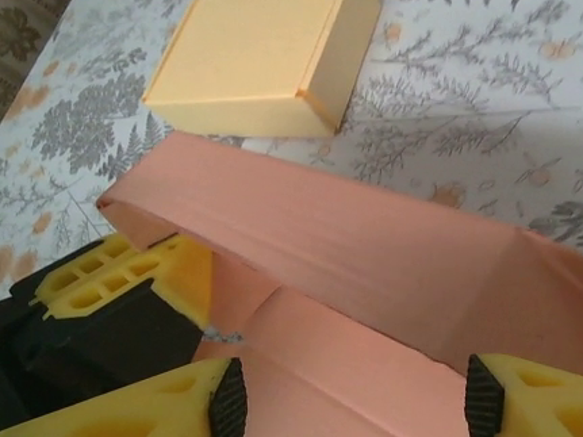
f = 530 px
Operator: How much left-right adjustment before the fingers are lined up with the yellow box at pixel (263,58)?
Options: left: 5 centimetres | right: 5 centimetres
Robot: left: 5 centimetres
